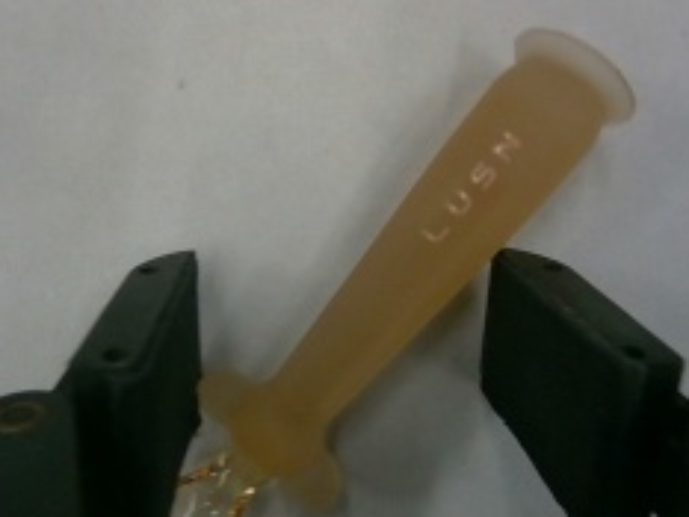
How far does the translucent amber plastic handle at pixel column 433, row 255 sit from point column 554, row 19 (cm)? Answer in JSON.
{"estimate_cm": 5.1}

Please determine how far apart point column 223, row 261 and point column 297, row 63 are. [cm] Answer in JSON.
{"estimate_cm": 3.7}

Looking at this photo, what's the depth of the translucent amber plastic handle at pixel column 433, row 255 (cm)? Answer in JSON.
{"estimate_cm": 9.6}

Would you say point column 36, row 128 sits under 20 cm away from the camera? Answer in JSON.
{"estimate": true}

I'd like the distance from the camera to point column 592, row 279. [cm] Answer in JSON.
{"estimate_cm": 11.2}

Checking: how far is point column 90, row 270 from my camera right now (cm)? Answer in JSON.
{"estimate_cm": 10.6}

